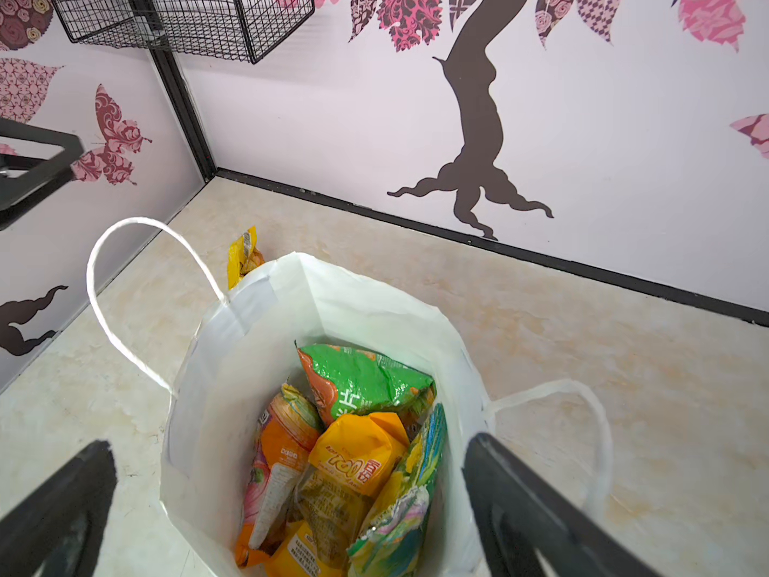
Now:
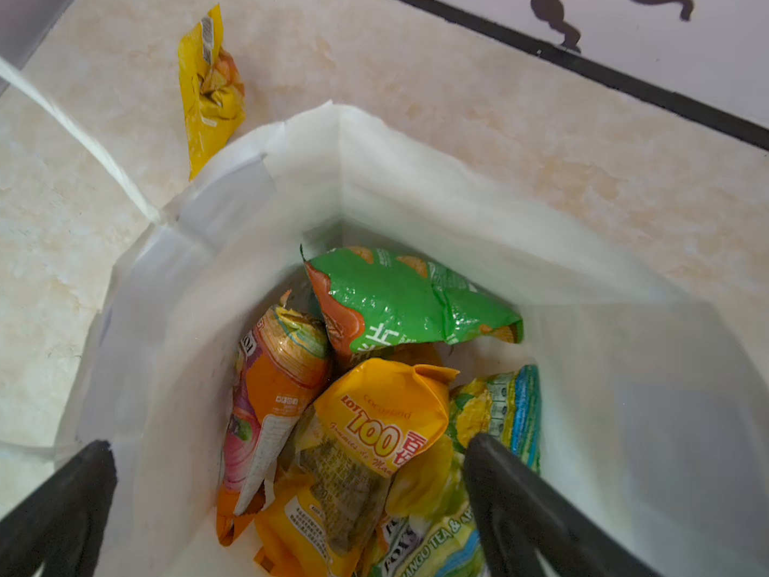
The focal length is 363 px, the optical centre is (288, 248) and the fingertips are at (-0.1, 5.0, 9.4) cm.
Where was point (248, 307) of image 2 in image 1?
[264, 390]
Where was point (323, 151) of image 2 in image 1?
[298, 276]
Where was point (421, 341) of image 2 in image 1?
[375, 402]
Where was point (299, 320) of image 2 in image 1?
[296, 393]
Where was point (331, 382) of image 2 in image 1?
[318, 437]
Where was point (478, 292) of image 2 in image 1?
[408, 369]
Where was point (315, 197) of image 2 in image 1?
[301, 308]
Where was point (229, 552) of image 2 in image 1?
[244, 575]
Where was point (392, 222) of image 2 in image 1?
[350, 326]
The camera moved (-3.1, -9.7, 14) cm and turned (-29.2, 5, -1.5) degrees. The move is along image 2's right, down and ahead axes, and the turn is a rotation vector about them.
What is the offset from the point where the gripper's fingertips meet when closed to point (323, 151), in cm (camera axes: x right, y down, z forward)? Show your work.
In image 1: (298, 276)
Lens distortion: small, but non-square pixels can throw off triangulation
Estimated depth ≈ 14.7 cm
Right of the camera ≈ 1.4 cm
Down from the camera ≈ -3.7 cm
From the fingertips = (right, down, depth) - fingertips = (1.4, -3.7, 14.7) - (-0.1, 5.0, 9.4) = (1.5, -8.7, 5.3) cm
Between the fingers? no
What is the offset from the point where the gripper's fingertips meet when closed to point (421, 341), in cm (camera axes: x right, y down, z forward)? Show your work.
In image 1: (375, 402)
Lens distortion: small
Without the rotation = (375, 402) rotated by (29.2, -5, 1.5) degrees = (335, 209)
Shift in y = 209 - 341 = -132 px
Pixels from centre = 209 - 248 = -39 px
Depth = (focal length * move down - pixels from centre * move ahead) / shift = (363 * (-9.7) - (-39) * 14) / (-132) = (-3521.1 - (-546)) / (-132) = -2975.1 / (-132) = 22.5 cm
Right of the camera ≈ 8.3 cm
Down from the camera ≈ 5.4 cm
From the fingertips = (right, down, depth) - fingertips = (8.3, 5.4, 22.5) - (-0.1, 5.0, 9.4) = (8.4, 0.4, 13.1) cm
Between the fingers? no
